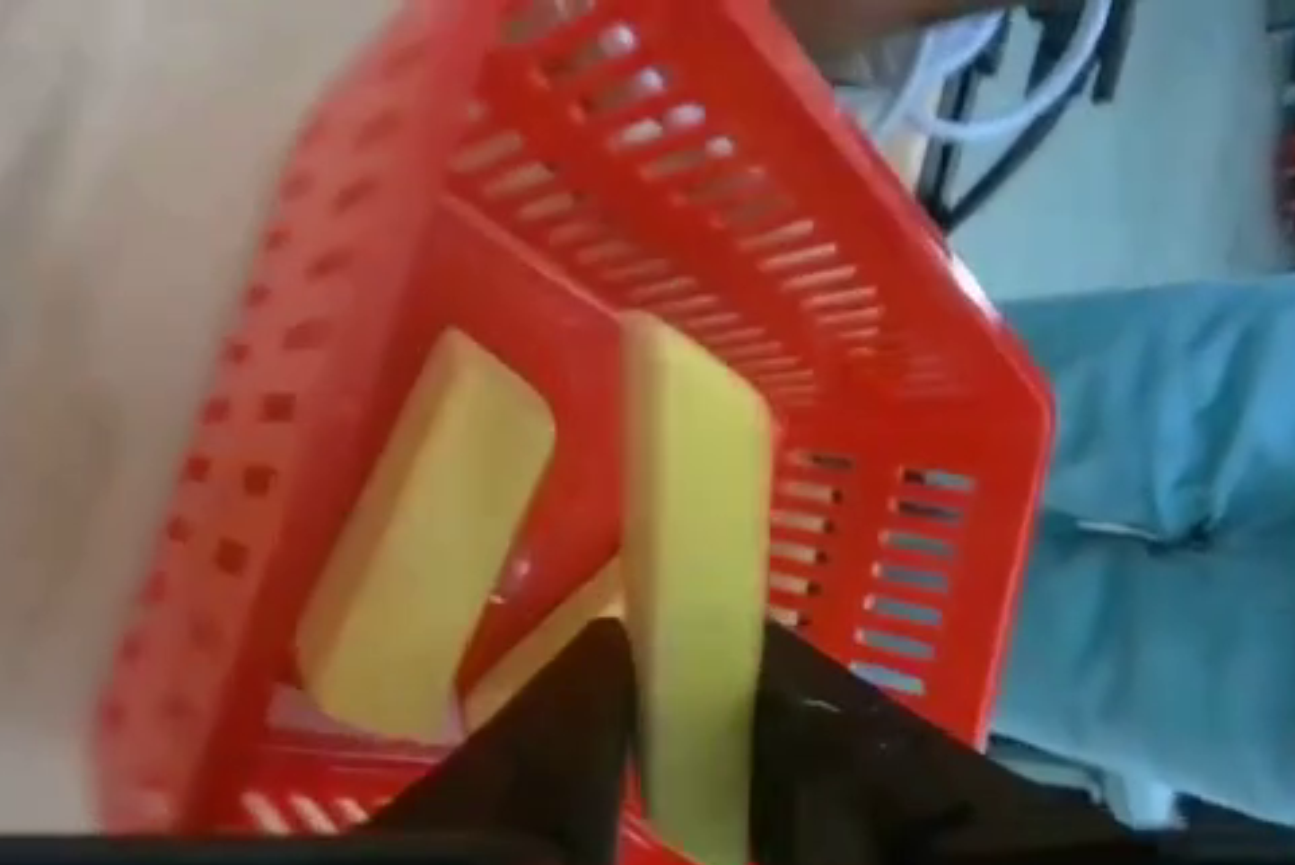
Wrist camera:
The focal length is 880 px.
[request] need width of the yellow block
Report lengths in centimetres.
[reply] 1.4
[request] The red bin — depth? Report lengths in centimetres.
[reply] 19.3
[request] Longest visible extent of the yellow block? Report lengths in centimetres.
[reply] 5.0
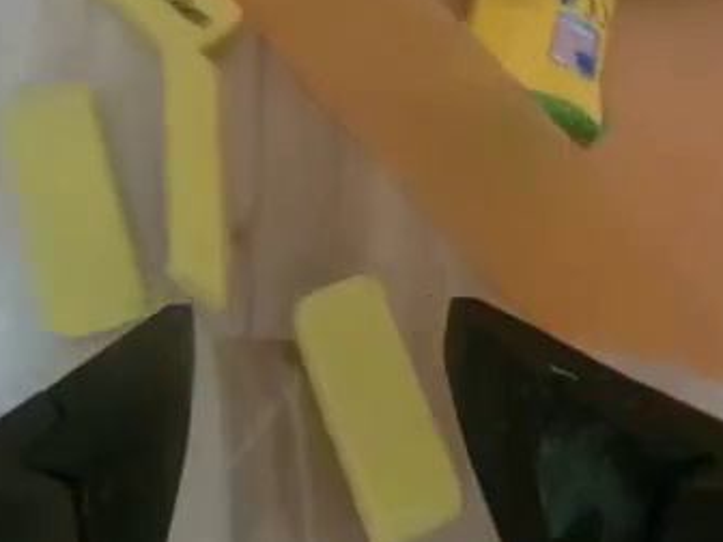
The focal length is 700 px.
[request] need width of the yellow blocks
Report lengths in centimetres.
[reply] 2.2
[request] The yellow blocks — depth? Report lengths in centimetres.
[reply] 15.1
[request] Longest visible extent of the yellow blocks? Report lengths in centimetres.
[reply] 5.7
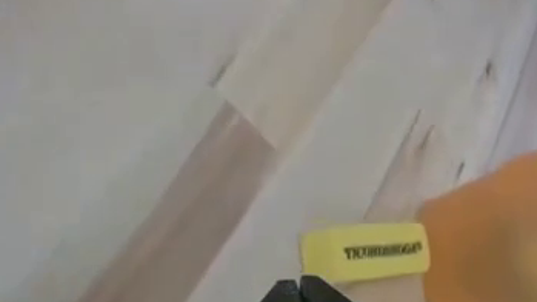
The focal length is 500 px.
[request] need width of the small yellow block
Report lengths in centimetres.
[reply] 2.3
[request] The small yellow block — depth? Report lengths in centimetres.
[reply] 20.8
